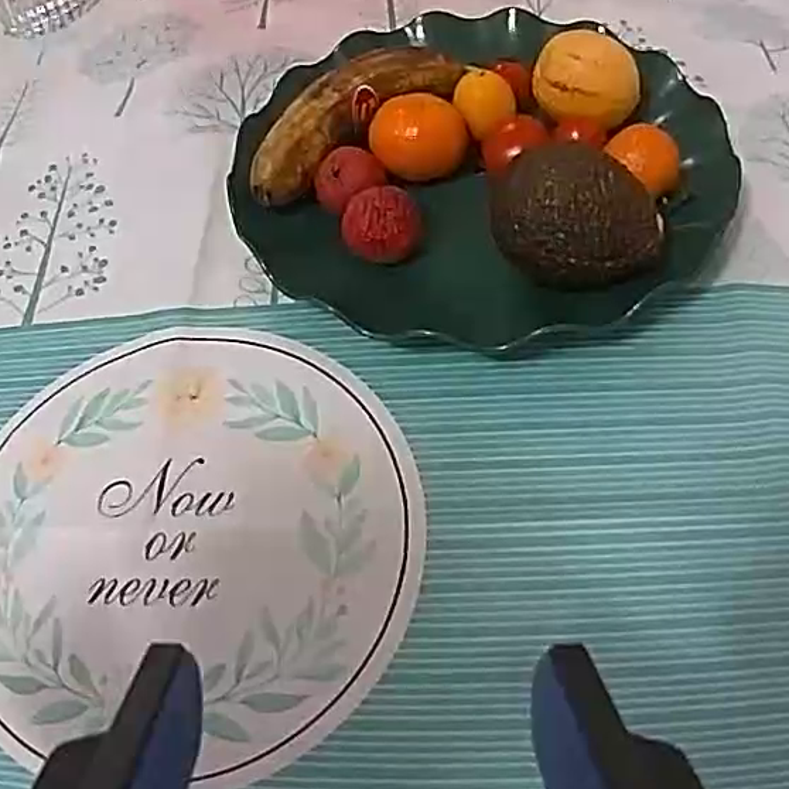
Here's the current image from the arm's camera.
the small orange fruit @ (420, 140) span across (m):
0.047
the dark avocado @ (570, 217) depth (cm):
32.0
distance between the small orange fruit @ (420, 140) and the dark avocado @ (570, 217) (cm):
9.5
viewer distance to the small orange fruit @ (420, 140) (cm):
37.8
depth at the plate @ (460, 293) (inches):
14.4
